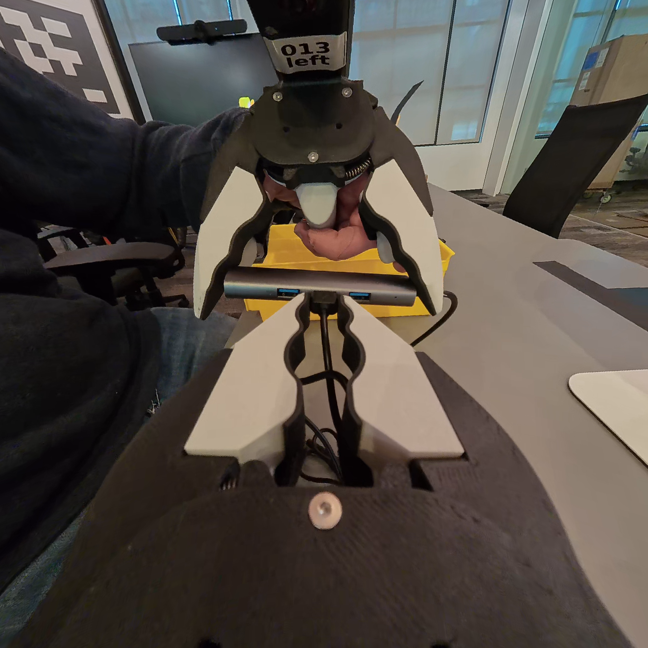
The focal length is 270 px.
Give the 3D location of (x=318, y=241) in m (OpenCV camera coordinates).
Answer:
(-0.004, -0.063, 0.206)

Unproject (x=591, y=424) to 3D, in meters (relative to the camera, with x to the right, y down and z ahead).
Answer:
(0.250, 0.094, 0.254)

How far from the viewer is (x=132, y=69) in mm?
3434

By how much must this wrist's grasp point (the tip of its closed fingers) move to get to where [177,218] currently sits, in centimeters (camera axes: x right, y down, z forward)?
(-18.6, -11.8, 19.1)

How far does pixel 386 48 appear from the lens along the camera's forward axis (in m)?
3.909

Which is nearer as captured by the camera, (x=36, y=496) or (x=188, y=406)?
(x=188, y=406)

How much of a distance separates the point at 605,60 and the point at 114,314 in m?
5.147

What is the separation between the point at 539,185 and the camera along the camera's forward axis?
44.51 inches

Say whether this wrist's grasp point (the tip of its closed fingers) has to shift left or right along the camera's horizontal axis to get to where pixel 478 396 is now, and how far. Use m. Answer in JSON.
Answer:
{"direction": "right", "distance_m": 0.164}

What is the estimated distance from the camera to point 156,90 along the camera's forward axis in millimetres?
3049

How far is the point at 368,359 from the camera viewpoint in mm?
91

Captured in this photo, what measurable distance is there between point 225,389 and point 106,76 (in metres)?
0.843

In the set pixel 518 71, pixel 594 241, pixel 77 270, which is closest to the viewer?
pixel 77 270

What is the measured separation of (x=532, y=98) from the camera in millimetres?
3877

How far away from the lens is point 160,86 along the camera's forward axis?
3033 millimetres

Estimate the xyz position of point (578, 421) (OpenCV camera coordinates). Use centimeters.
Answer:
(24.2, 9.2, 25.9)

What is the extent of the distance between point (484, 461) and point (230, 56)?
13.605 ft

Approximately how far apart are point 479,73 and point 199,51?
3.857 metres

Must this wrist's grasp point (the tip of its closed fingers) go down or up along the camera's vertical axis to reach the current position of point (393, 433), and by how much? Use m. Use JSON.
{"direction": "down", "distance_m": 0.042}

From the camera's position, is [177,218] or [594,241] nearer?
[177,218]

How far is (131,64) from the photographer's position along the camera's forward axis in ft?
11.345

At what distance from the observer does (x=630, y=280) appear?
48.3 centimetres

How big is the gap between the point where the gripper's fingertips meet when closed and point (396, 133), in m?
0.105

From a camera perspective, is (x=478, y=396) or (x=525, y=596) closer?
(x=525, y=596)

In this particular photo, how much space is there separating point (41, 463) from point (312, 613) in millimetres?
283

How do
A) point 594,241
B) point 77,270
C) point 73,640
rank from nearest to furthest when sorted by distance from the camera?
1. point 73,640
2. point 77,270
3. point 594,241
